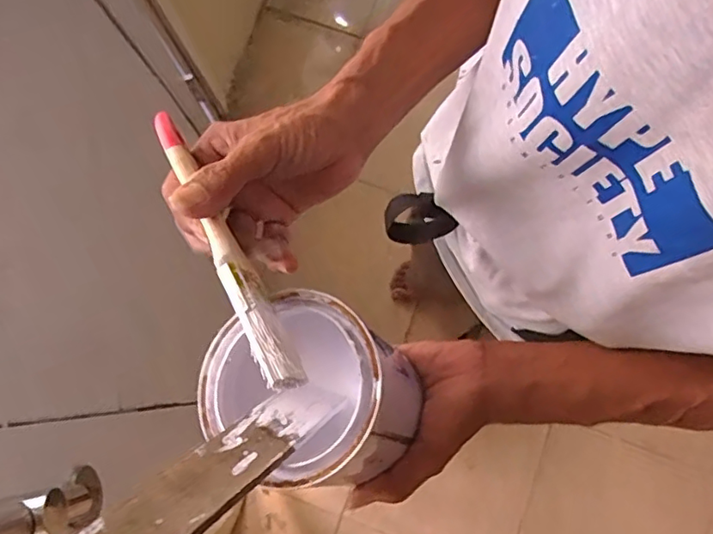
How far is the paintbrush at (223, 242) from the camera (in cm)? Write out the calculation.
Edge pixels: (162, 111), (290, 388)
True size across the view: about 16.1 cm
Size in pixels = sqrt((290 - 162)^2 + (388 - 111)^2) = 305 px
Focal length: about 570 px
Distance from the camera = focal length * true size / size in pixels = 570 * 16.1 / 305 = 30.1 cm
